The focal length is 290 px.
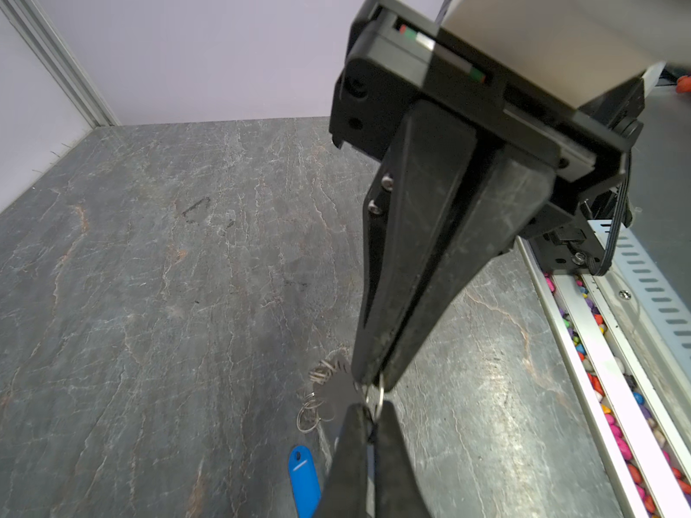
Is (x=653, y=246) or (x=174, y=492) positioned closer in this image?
(x=174, y=492)

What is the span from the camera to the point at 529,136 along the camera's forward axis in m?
0.08

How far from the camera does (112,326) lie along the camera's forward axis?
12.44 inches

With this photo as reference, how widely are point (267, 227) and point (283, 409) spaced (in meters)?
0.21

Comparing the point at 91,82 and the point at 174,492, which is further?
the point at 91,82

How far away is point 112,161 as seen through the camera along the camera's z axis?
512 millimetres

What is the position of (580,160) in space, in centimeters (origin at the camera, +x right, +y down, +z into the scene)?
(7.9, -3.1, 9.3)

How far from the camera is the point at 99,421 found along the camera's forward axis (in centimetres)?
26.1

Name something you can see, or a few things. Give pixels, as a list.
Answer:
- silver ring (377, 398)

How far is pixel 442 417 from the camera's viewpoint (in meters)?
0.23

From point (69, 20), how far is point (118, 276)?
468 mm

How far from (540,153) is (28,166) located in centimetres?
73.6

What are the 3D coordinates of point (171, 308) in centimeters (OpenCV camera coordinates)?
(-18.2, 4.9, 32.2)

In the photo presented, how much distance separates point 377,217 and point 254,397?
8.12 inches

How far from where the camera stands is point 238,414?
0.822ft

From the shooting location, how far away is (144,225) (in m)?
0.41

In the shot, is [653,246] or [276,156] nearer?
[653,246]

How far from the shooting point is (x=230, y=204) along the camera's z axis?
0.41 m
